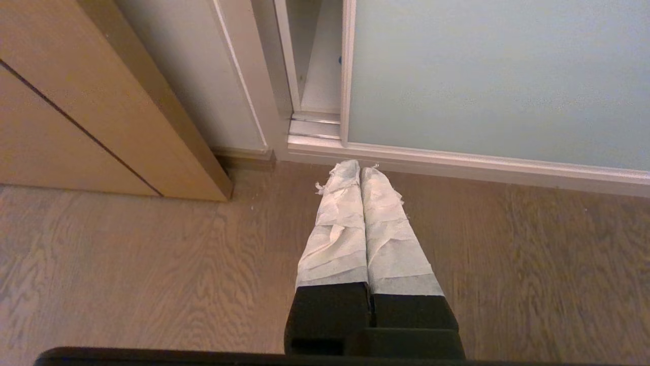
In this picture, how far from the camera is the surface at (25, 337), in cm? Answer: The depth is 66.4 cm.
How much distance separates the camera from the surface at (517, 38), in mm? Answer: Somewhere near 464 mm.
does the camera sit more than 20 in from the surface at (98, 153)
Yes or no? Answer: Yes.
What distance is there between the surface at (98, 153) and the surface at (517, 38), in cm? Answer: The distance is about 73.1 cm.
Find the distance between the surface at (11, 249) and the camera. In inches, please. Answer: The depth is 29.7 in.
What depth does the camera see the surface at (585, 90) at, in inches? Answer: Roughly 21.1 in.
